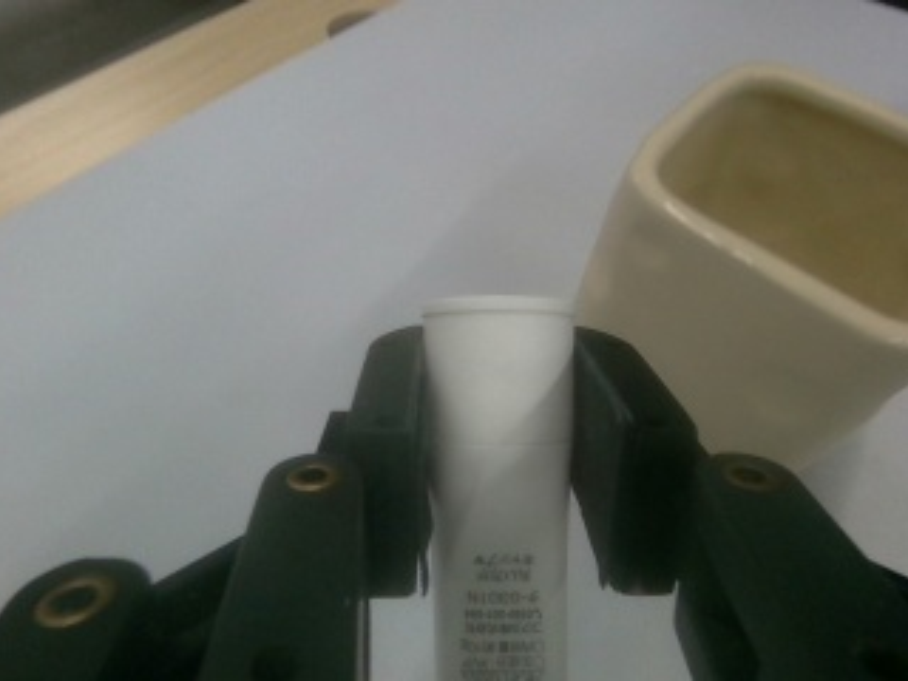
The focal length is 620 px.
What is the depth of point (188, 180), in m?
0.291
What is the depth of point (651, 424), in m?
0.072
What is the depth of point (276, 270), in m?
0.262
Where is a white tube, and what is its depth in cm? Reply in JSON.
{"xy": [497, 469], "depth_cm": 8.1}
